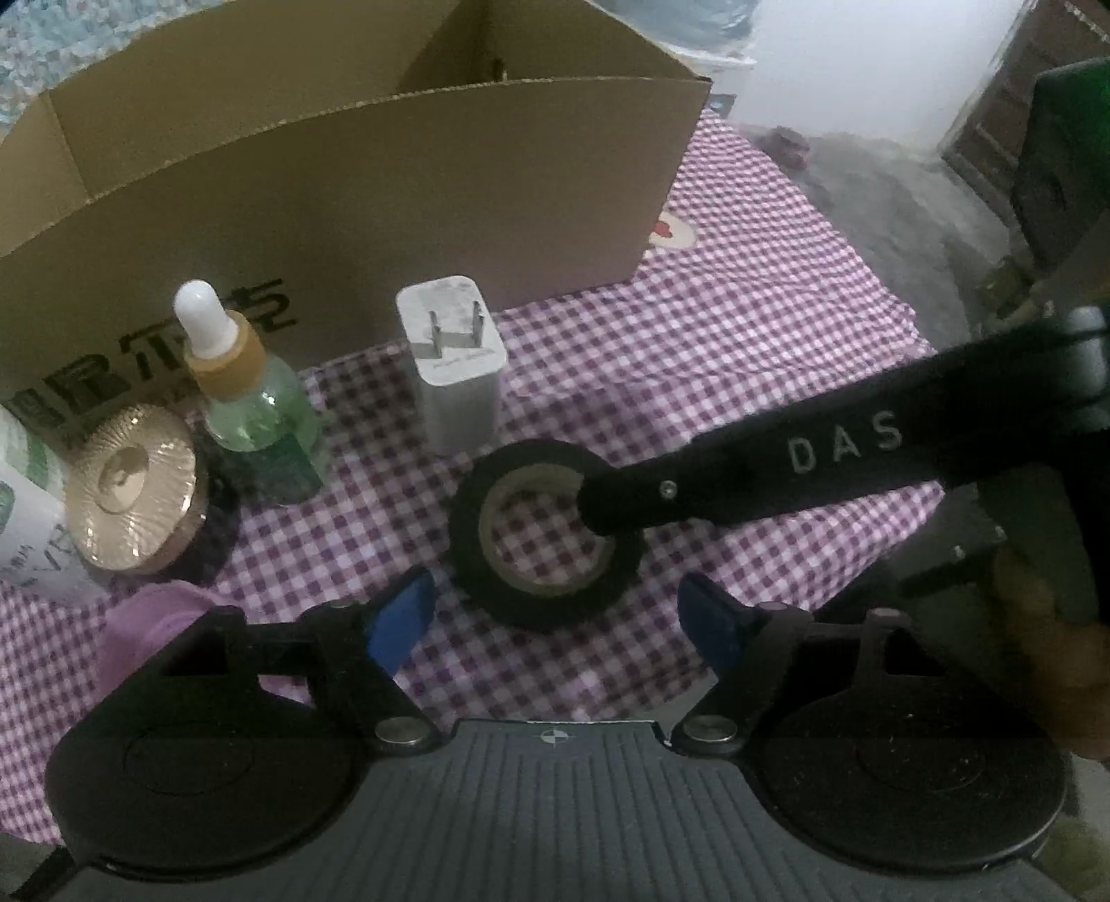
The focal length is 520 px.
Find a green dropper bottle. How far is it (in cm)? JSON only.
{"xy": [250, 403], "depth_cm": 11.4}
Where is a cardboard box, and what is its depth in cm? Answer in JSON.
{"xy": [361, 181], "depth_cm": 12.3}
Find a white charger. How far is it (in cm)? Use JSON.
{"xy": [454, 368], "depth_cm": 14.1}
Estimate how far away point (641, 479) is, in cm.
13.0
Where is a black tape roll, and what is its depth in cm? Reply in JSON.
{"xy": [544, 531], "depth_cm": 17.1}
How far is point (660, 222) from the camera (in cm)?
25.7
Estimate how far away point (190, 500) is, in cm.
12.1
